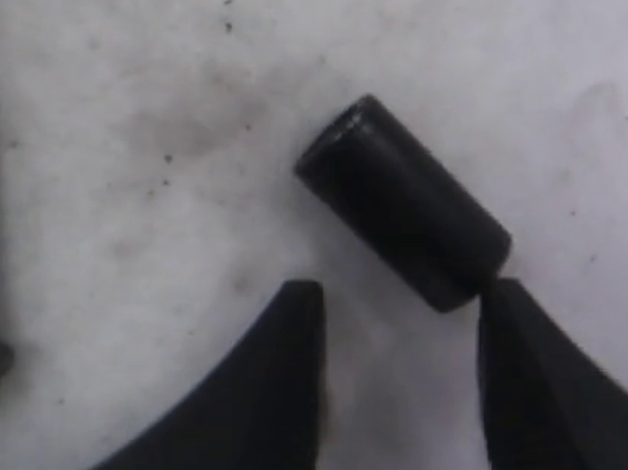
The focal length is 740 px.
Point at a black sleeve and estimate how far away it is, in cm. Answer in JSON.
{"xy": [402, 200], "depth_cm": 11.4}
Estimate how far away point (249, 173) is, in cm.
12.4
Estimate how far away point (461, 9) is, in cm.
12.7
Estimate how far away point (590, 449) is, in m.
0.072
